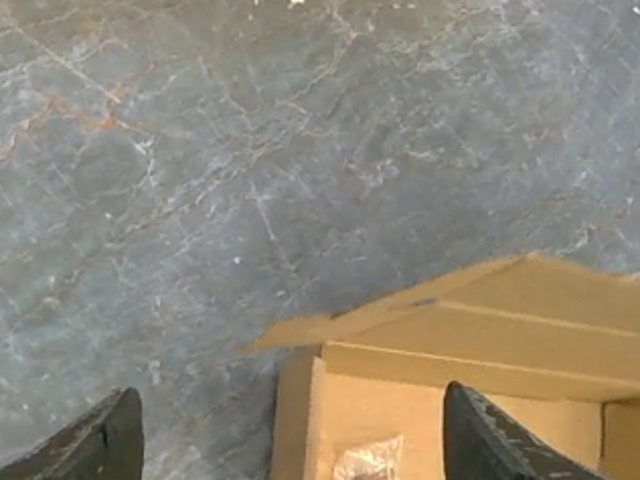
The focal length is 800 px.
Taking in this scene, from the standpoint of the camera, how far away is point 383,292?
40.8cm

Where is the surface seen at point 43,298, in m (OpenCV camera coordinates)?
(-0.117, 0.025, 0.333)

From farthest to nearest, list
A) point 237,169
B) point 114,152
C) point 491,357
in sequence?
point 237,169 → point 114,152 → point 491,357

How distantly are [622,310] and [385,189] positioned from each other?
21.4 centimetres

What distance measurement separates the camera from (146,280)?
35.5cm

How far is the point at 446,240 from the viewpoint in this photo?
17.11 inches

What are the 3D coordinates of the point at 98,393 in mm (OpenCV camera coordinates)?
(-94, 65, 330)

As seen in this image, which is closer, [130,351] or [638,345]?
[638,345]

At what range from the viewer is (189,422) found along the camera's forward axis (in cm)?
34.2

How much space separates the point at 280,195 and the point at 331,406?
0.107m

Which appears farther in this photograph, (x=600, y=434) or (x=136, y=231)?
(x=600, y=434)

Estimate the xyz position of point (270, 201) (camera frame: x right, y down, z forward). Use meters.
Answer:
(-0.025, -0.018, 0.395)

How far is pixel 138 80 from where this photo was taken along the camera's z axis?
386 millimetres

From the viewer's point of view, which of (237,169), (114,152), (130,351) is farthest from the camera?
(237,169)

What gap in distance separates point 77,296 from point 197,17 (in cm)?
16.0

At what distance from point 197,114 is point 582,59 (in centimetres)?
27.2

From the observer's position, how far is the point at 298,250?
1.291 ft

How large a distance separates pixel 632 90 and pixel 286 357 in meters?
0.320

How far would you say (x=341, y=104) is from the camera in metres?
0.433

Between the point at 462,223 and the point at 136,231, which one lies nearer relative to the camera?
the point at 136,231

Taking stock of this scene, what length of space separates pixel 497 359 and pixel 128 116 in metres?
0.203

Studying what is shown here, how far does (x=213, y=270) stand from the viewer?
0.370 meters

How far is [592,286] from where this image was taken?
20.5 cm
